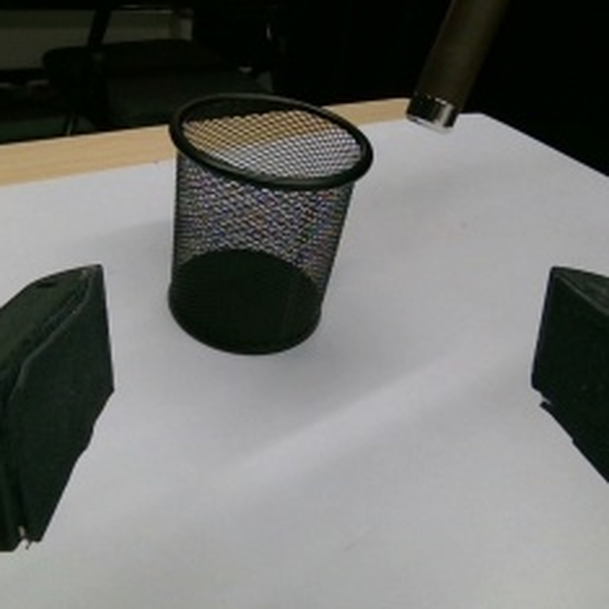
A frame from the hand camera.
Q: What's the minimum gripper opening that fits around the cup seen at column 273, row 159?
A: I'd put it at 3.0 inches.
